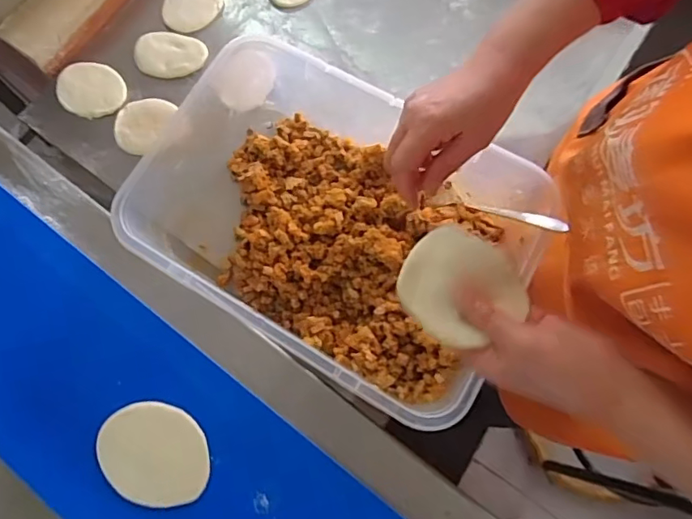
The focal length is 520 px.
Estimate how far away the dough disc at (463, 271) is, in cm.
41.1
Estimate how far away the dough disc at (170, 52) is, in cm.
71.4
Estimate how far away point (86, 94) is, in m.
0.692
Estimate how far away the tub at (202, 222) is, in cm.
58.7
